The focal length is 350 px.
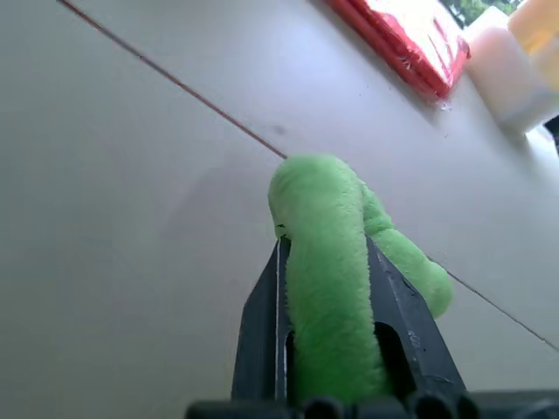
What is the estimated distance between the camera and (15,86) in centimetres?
11.7

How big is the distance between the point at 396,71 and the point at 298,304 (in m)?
0.32

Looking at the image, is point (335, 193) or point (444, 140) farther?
point (444, 140)

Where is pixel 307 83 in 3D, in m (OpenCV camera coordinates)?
(0.021, -0.085, 0.228)

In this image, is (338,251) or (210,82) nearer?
(338,251)

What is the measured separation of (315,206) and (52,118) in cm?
10.3

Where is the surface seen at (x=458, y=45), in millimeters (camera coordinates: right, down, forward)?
(223, -201, 415)

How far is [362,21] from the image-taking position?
0.988 feet

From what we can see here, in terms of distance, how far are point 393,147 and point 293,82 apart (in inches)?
3.78

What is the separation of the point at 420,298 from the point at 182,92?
139 millimetres

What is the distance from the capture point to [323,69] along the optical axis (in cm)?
24.9

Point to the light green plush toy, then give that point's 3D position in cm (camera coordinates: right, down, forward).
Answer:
(318, 200), at (1.0, -0.2, 7.8)

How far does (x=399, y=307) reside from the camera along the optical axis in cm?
6.3

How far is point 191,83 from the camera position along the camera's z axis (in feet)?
0.55

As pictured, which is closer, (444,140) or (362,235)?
(362,235)

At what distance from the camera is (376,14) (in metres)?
0.30

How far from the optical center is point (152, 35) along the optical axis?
0.17 m

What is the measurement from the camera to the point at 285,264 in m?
0.07
